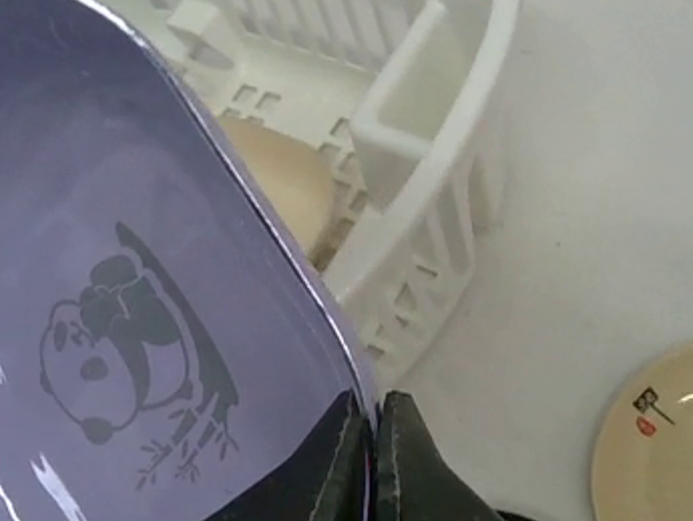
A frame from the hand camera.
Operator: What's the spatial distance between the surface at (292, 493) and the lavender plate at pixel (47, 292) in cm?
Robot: It's about 12.5 centimetres.
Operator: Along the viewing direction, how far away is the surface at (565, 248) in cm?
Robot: 44.7 centimetres, roughly.
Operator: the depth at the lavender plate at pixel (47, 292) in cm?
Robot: Its depth is about 19.7 centimetres.
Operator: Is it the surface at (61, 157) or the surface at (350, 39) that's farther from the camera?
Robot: I think the surface at (350, 39).
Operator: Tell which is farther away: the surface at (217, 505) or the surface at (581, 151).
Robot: The surface at (581, 151) lies farther out.
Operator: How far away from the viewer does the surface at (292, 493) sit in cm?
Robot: The camera is 9.3 centimetres from the surface at (292, 493).
